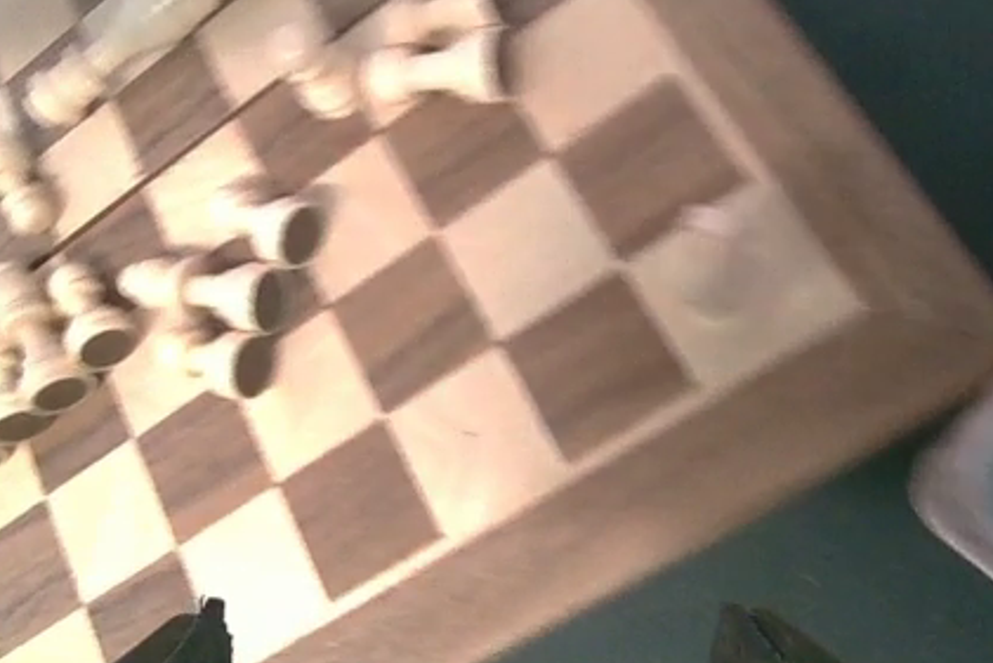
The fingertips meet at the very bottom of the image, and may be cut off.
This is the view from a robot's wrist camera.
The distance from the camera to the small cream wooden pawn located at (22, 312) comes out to 23.1 cm.
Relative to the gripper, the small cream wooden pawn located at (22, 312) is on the left.
